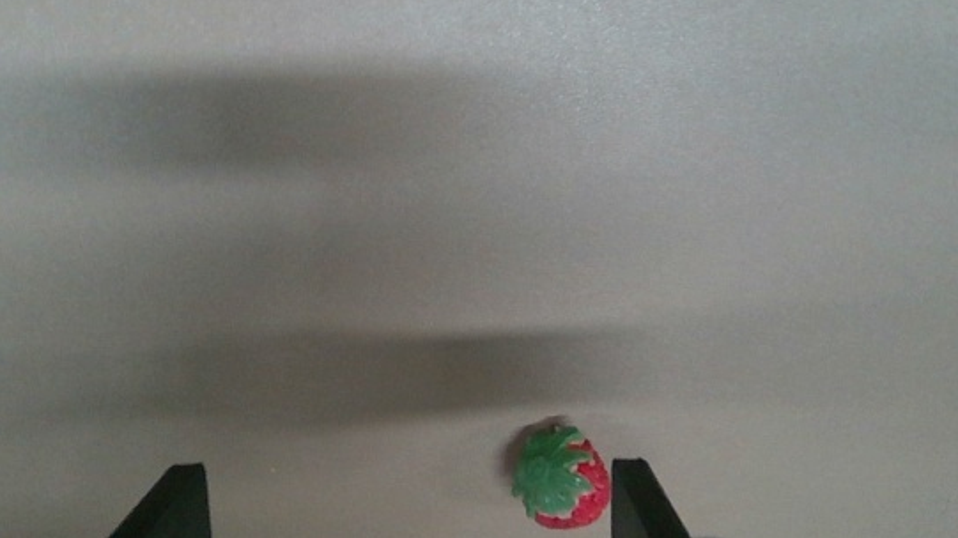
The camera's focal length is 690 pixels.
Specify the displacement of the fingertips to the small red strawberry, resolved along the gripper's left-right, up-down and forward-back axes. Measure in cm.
4.4 right, then 2.5 down, then 4.9 forward
